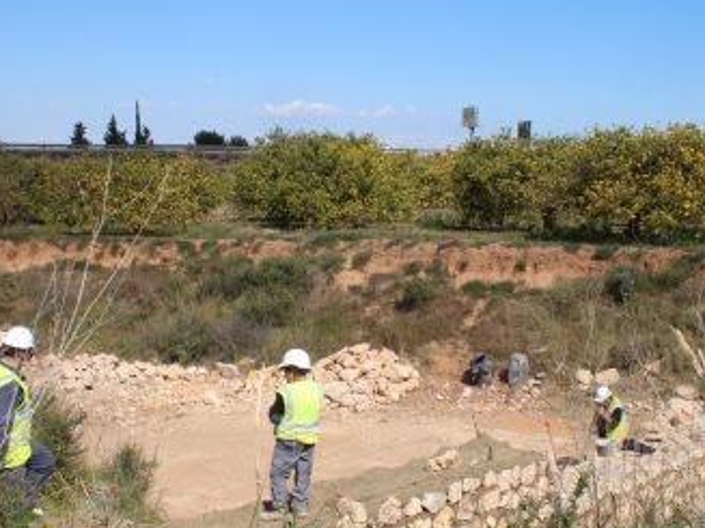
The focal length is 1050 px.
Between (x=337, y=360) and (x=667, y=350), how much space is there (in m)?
5.89

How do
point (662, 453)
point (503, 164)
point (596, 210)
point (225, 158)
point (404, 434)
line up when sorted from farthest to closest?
point (225, 158), point (503, 164), point (596, 210), point (404, 434), point (662, 453)

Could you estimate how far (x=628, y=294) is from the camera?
2005cm

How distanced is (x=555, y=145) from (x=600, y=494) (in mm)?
21540

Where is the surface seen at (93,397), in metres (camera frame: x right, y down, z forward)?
(-4.32, 2.23, 17.30)

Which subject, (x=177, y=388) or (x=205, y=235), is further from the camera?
(x=205, y=235)

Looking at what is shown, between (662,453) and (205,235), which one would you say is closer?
(662,453)

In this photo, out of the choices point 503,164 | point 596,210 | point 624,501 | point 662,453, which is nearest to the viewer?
point 624,501

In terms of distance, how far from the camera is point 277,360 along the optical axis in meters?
20.5

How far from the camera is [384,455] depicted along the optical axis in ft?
49.6

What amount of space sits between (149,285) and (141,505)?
16.4 meters

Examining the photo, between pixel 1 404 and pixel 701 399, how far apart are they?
12167 mm

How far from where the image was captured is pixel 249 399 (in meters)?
18.5

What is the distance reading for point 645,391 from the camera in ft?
54.9

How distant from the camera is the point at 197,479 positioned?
1341 cm

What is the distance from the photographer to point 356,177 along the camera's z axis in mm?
28576

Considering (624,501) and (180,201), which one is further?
(180,201)

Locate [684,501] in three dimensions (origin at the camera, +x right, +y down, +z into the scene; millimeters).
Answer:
(1822, 1304, 5896)

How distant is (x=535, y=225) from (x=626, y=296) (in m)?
8.01

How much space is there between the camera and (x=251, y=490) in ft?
41.7

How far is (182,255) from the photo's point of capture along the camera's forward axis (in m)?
25.7

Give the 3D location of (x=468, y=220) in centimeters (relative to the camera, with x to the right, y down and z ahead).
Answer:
(314, -117, 2860)

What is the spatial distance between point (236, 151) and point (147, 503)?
39.7 metres
